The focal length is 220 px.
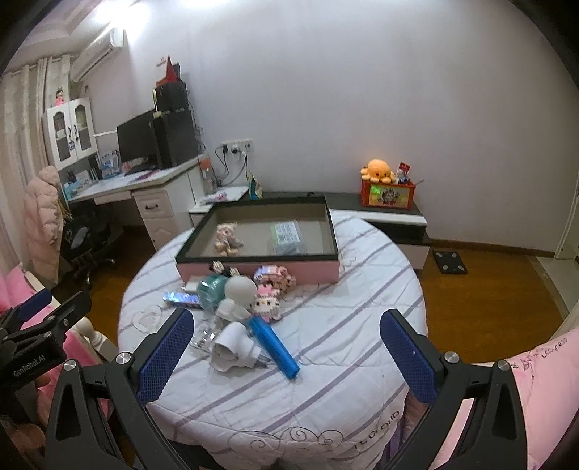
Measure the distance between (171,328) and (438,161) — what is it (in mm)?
1664

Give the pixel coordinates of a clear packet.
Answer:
(288, 237)

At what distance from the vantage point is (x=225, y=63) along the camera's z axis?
1067 mm

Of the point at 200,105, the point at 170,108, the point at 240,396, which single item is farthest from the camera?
the point at 200,105

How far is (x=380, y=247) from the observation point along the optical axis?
42.2 cm

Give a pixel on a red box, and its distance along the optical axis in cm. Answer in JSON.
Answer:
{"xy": [385, 193], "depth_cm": 119.8}

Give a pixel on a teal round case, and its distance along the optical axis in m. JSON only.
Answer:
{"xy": [212, 289], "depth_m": 0.314}

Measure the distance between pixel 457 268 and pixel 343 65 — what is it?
1.575m

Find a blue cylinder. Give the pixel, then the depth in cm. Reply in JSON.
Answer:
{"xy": [273, 342], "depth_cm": 25.7}

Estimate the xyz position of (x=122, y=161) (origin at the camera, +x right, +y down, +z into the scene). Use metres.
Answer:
(-1.395, -0.744, 1.441)

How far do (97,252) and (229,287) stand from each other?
2.066m

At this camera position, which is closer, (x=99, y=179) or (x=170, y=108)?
(x=170, y=108)

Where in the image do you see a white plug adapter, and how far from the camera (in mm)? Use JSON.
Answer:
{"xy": [232, 349], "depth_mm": 228}

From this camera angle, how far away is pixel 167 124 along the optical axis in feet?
3.549

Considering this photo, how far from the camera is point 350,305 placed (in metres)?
0.317

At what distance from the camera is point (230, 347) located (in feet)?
0.749

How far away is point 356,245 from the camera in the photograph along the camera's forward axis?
0.437 meters

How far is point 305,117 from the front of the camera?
1230 mm

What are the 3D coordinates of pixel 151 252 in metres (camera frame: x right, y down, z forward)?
(-1.206, 0.042, 1.757)

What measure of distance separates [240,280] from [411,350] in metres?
0.254

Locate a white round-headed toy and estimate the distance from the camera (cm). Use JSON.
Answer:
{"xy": [239, 289], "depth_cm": 29.4}

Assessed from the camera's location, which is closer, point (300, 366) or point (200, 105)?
point (300, 366)

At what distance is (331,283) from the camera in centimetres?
35.9
